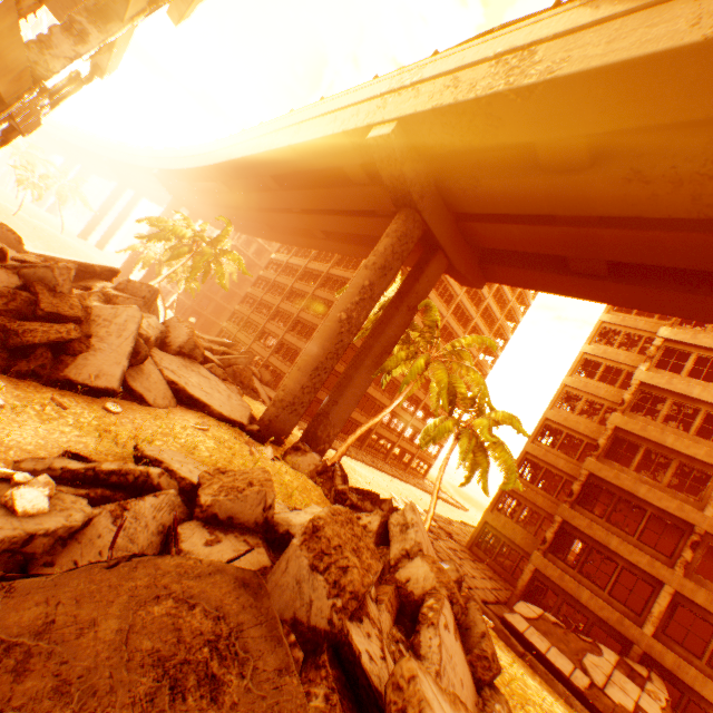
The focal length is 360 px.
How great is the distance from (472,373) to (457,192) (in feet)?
30.5

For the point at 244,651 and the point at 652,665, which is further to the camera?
the point at 652,665

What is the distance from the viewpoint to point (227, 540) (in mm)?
5676

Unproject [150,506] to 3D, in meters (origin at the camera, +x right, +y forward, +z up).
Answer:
(-3.22, 5.59, -2.35)

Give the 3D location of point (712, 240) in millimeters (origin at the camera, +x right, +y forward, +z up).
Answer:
(11880, 11898, 3886)

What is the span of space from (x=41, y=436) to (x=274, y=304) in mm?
38773

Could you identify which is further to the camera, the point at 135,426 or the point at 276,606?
the point at 135,426

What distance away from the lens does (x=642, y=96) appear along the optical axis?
9.52 metres

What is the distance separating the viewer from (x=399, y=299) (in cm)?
1961

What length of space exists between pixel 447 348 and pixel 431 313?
208cm

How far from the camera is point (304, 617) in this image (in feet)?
14.6

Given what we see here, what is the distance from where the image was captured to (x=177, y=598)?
9.08 ft

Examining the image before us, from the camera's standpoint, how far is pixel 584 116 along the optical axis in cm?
1081

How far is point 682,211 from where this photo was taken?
11.6 m

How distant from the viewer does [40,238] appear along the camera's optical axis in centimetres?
4891

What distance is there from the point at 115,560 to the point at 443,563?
11393 mm

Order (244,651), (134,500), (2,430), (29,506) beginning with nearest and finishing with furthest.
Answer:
(244,651) → (29,506) → (134,500) → (2,430)

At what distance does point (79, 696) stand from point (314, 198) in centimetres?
2888

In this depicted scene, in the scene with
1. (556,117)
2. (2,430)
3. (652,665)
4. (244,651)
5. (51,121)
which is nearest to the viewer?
(244,651)

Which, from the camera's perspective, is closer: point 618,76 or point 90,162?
point 618,76

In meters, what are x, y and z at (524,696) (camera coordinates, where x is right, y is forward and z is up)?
(4.43, 9.42, -8.99)

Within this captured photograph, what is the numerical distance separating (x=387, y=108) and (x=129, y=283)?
1418 centimetres

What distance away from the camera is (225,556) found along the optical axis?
5.39 meters
